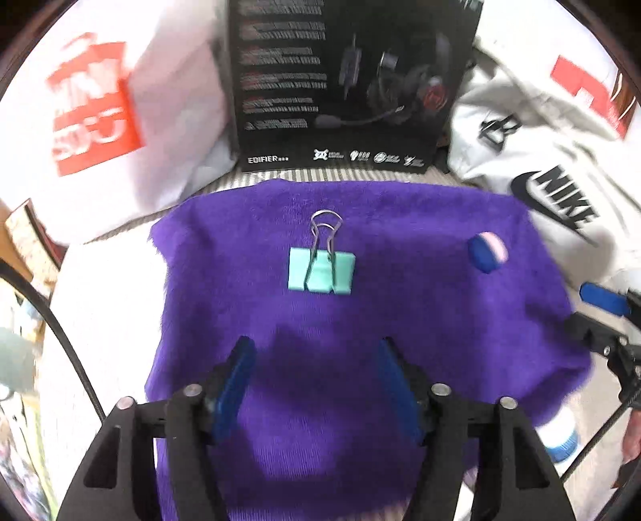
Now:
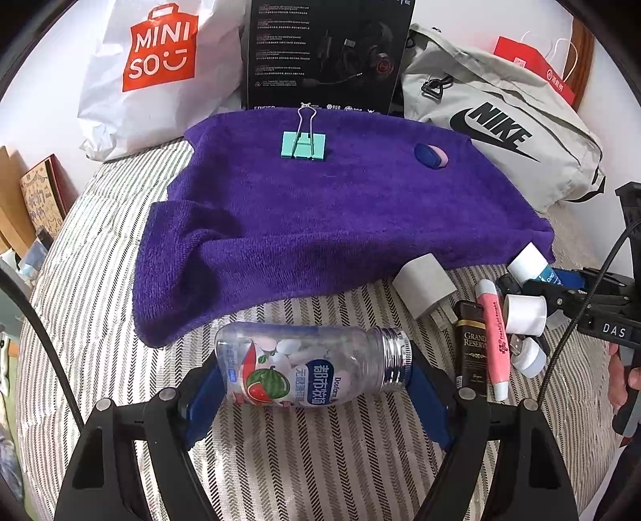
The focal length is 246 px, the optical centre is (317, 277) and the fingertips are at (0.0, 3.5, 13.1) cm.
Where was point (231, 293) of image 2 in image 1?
out of view
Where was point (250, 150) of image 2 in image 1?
[244, 274]
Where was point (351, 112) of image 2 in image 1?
[387, 174]
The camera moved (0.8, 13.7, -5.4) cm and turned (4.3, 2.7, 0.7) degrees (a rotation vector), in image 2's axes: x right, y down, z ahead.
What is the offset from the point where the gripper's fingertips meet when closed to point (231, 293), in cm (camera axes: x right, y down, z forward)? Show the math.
Match in image 1: out of view, so can't triangulate
Estimated depth ≈ 12.8 cm
Right of the camera ≈ -4.7 cm
Down from the camera ≈ 0.8 cm
From the fingertips = (right, down, depth) − fingertips = (-4.7, 0.8, 12.8) − (0.0, 3.5, 13.1) = (-4.7, -2.7, -0.3) cm
Would closing now pinch that exact spot? no
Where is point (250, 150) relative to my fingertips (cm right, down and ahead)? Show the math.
Match in image 1: (244, 274)
Lens distortion: too large to triangulate
Estimated depth ≈ 21.4 cm
Right of the camera ≈ -6.6 cm
Down from the camera ≈ -12.6 cm
From the fingertips = (right, down, depth) − fingertips = (-6.6, -12.6, 21.4) − (0.0, 3.5, 13.1) = (-6.6, -16.1, 8.3) cm
Would closing now pinch that exact spot? no
